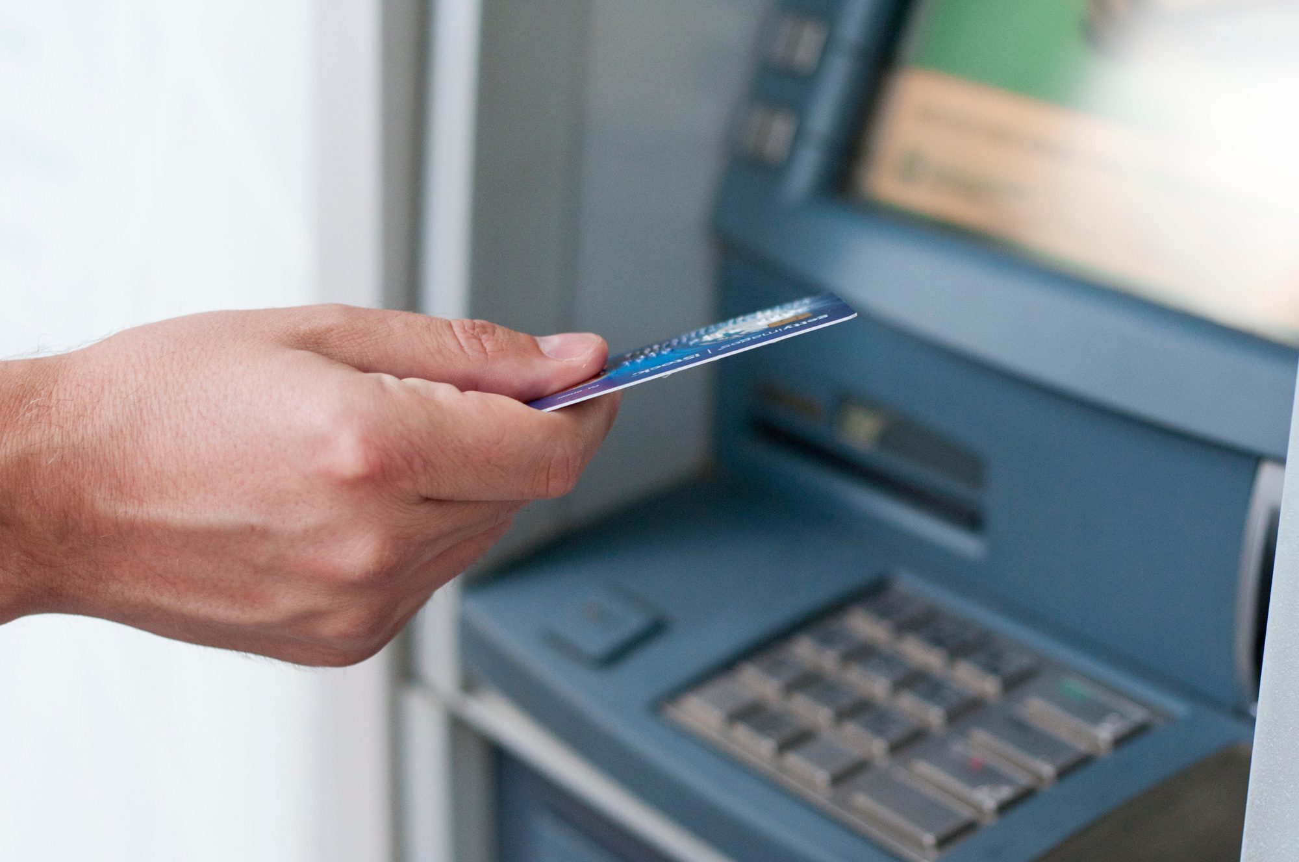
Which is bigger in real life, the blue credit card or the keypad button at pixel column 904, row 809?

The blue credit card is the bigger object.

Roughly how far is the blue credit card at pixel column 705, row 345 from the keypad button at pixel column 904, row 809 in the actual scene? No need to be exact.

The distance is about 16 cm.

